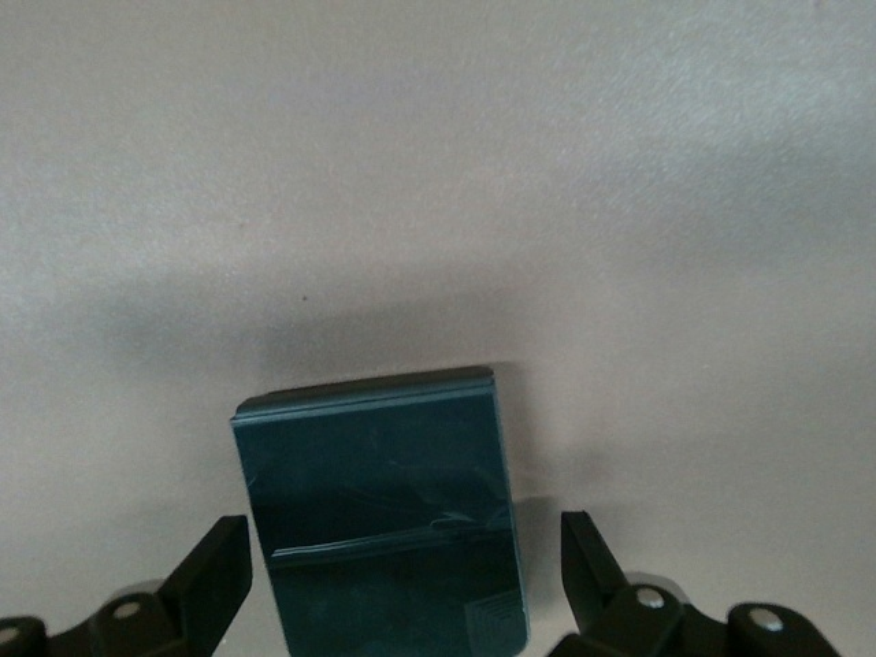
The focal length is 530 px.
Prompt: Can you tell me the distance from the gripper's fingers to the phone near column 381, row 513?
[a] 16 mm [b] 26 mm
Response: b

